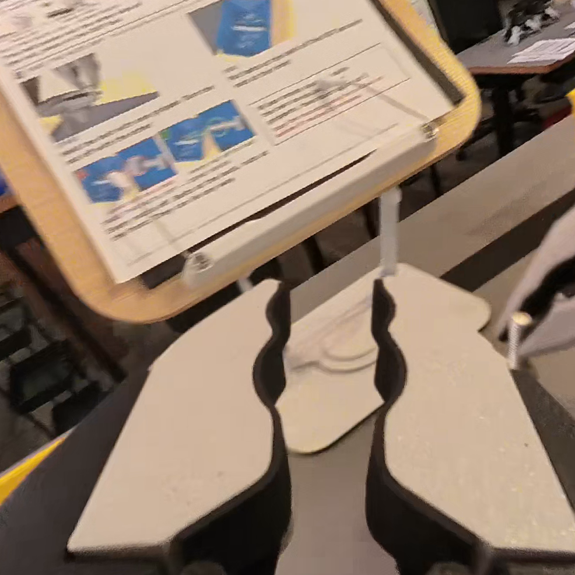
Pixel (x=353, y=238) appears at a camera distance of 2941 millimetres.
The picture puts pixel (x=453, y=395) at a depth of 82 millimetres.
From the camera's viewpoint, the closer of pixel (x=189, y=437) and pixel (x=172, y=168) is pixel (x=189, y=437).
In camera coordinates, pixel (x=384, y=17) has a depth of 397 millimetres.
Pixel (x=394, y=139) has a depth from the camera of 340 millimetres.
